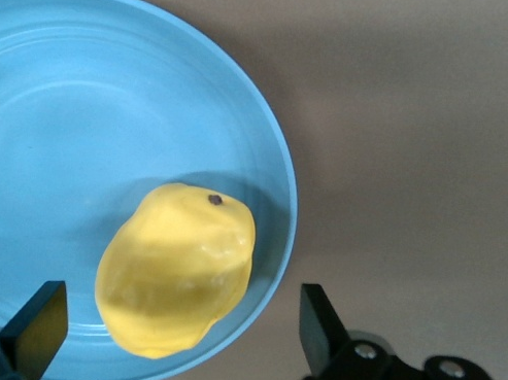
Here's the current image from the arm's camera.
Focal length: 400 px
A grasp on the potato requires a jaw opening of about 7.9 cm.
